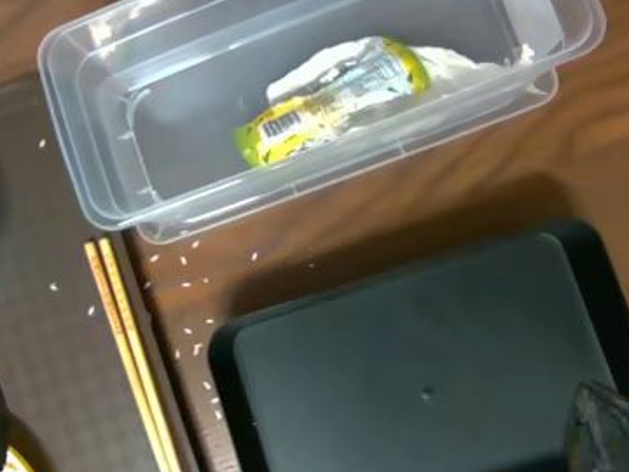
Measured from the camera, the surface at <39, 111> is 43.4 cm away.
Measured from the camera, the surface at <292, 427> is 40.6 cm away.
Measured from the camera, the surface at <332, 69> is 39.8 cm away.
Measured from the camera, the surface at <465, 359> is 40.6 cm away.
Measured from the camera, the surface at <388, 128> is 35.4 cm away.
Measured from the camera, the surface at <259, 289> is 41.9 cm away.
